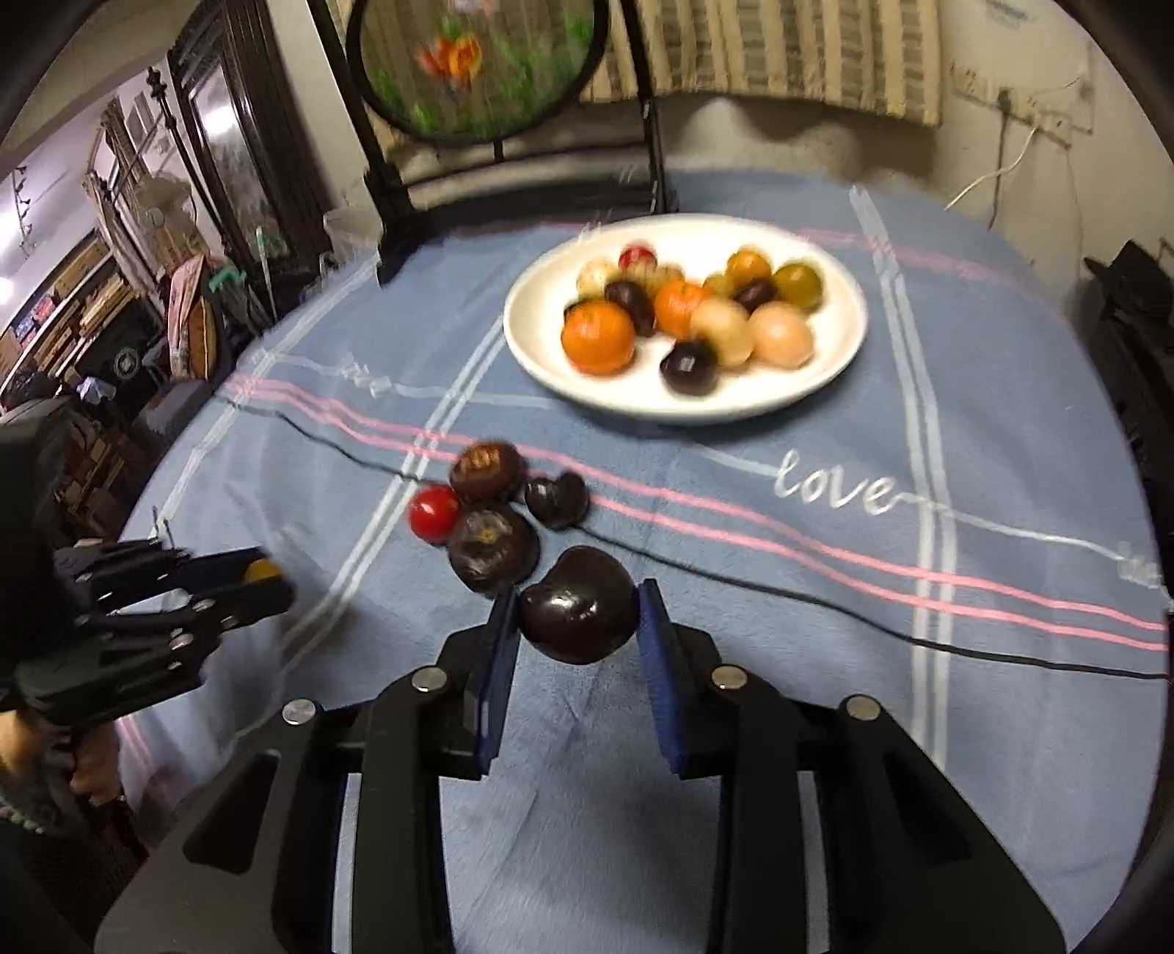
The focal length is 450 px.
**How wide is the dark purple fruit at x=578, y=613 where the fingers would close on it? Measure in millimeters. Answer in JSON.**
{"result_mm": 31}

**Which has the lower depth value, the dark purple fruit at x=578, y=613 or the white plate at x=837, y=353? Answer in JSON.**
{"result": "dark purple fruit"}

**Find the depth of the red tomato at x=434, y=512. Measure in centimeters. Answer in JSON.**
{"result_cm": 22.9}

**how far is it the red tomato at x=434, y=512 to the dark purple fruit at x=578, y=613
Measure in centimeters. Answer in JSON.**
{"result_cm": 14.3}

